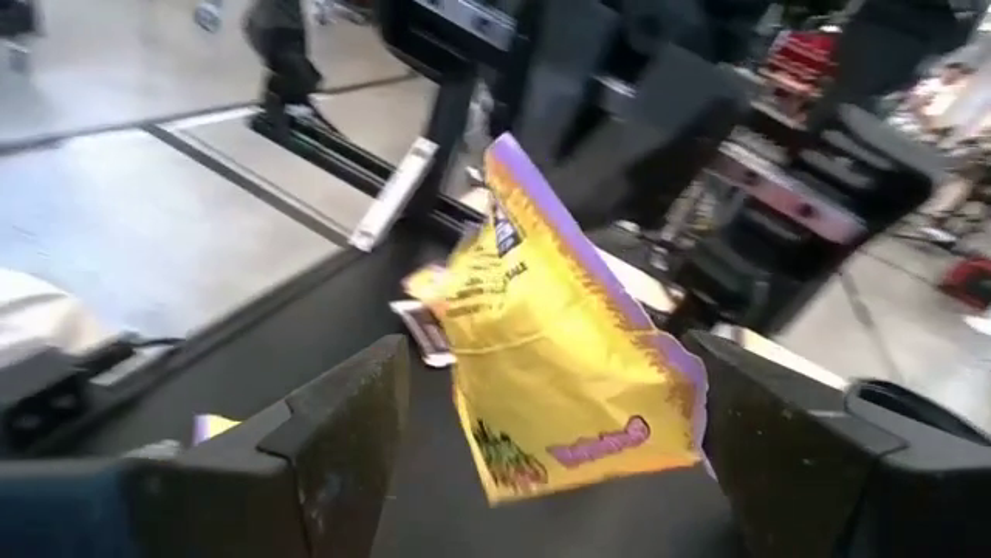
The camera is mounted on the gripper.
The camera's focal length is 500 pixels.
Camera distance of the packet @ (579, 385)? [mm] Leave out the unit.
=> 95
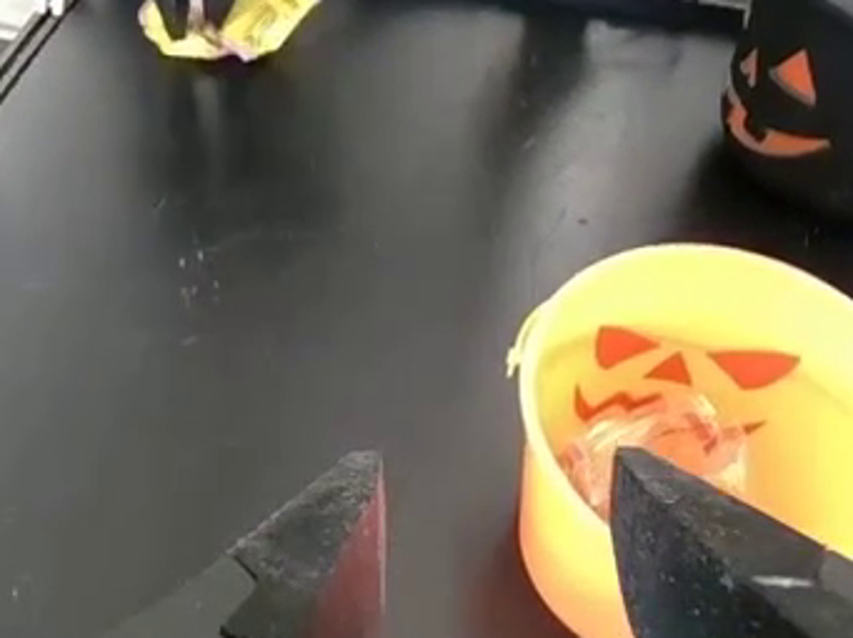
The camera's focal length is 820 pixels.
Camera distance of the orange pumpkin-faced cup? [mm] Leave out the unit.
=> 336
